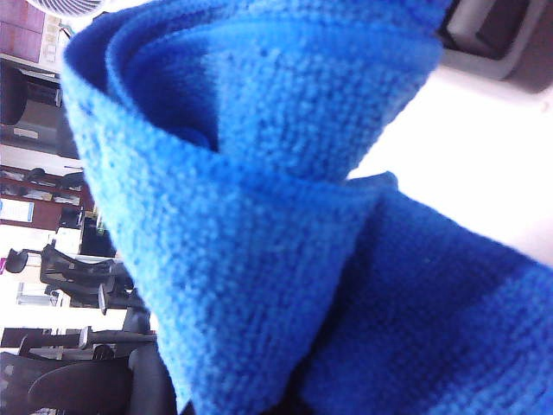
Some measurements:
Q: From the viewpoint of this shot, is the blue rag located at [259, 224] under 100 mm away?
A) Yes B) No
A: A
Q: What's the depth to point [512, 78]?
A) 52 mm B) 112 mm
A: B
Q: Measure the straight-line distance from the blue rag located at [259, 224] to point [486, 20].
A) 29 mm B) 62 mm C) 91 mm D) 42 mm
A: C
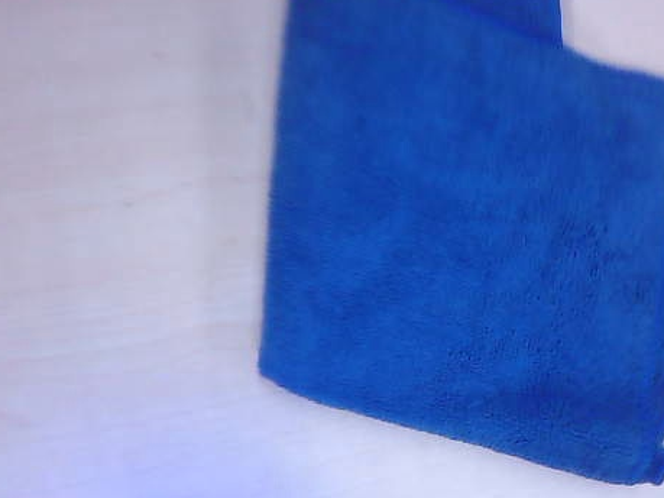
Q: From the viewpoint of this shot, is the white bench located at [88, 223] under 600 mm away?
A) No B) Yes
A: B
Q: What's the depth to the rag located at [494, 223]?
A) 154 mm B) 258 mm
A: B
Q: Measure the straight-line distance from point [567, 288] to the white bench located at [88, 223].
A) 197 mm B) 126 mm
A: A
